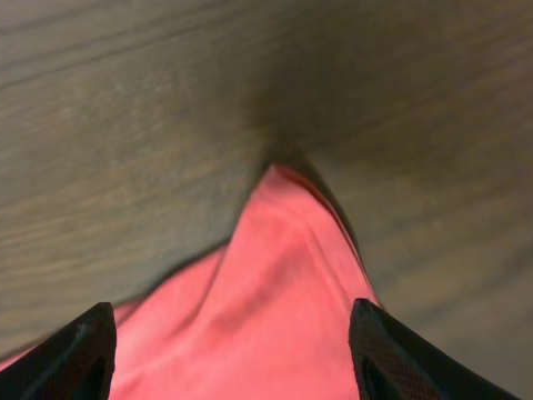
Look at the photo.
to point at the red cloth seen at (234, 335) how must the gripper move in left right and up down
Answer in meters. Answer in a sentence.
Adjust 0.002 m to the right and 0.074 m down.

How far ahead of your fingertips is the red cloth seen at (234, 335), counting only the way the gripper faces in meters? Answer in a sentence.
I'd say 0.072 m.

